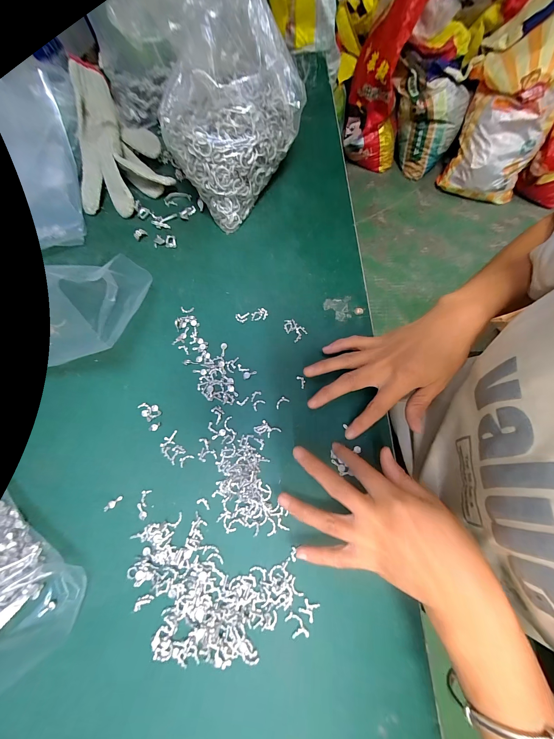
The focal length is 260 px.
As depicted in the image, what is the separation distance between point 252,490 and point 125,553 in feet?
0.423

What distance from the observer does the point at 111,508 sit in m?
0.252

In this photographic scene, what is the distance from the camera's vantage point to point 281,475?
0.855ft

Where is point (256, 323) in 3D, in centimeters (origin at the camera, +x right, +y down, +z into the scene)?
(-2.5, -5.4, 30.5)

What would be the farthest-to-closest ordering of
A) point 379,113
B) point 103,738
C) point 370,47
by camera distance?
point 379,113
point 370,47
point 103,738

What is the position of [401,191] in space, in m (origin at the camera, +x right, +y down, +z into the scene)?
(0.646, -0.922, 1.345)

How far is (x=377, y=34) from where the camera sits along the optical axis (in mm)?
1046

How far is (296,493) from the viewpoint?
0.841 feet

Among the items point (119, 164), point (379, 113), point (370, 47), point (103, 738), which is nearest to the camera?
point (103, 738)

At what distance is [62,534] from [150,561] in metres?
0.089

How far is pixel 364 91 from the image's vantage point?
43.65 inches

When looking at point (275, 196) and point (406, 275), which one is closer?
point (275, 196)

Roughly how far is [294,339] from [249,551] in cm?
21.6

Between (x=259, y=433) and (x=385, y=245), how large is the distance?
127.8cm

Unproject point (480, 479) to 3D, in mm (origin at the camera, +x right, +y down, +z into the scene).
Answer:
(154, 83, 197)

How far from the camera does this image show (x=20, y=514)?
0.251 metres

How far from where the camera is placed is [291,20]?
35.21 inches

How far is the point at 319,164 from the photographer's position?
37.2cm

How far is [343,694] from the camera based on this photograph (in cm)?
21.6

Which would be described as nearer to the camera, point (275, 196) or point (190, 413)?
point (190, 413)

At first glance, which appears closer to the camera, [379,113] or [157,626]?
[157,626]

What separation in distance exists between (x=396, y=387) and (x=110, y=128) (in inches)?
18.16
